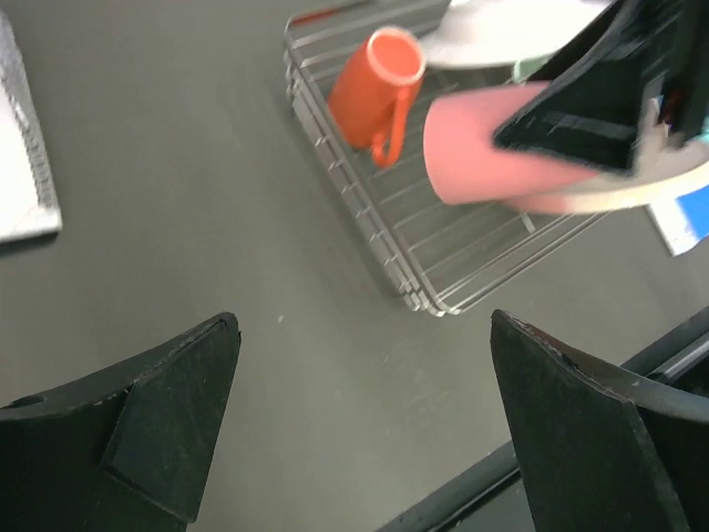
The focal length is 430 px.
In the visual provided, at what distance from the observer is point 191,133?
0.451m

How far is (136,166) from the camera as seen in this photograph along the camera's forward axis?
1.400ft

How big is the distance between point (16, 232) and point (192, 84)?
0.732ft

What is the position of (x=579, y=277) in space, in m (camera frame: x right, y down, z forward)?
(0.289, 0.014, 0.566)

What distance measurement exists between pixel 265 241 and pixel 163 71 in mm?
213

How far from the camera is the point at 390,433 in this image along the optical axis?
445 mm

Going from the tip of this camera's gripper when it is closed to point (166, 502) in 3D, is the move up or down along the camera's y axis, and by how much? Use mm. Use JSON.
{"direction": "down", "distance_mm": 34}

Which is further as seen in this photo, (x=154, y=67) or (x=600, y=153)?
(x=154, y=67)

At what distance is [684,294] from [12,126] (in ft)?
2.724

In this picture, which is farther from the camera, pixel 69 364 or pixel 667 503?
pixel 69 364

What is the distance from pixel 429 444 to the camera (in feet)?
1.492

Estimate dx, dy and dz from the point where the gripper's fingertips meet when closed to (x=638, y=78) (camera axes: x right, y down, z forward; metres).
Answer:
(0.126, -0.105, 0.046)

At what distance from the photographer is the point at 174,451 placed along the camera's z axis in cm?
10.1

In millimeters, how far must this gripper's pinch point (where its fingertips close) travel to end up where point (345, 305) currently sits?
313

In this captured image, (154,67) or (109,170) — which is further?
(154,67)

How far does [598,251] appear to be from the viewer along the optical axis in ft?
1.921

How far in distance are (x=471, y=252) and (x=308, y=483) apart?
1.021 feet

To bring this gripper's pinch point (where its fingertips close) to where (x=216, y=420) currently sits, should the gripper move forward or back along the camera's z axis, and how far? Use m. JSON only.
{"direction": "back", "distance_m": 0.021}

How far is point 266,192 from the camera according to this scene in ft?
1.514

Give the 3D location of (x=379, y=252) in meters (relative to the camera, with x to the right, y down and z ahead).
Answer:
(0.021, -0.016, 0.477)

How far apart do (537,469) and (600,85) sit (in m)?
0.184

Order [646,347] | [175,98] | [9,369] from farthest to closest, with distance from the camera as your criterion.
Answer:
[646,347], [175,98], [9,369]

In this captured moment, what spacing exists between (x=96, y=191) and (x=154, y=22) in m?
0.203

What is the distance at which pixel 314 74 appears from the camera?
20.18 inches

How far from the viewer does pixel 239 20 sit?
1.631ft

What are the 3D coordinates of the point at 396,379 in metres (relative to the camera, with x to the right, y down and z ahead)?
(0.038, 0.120, 0.460)

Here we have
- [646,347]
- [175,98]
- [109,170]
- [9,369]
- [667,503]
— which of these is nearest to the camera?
[667,503]
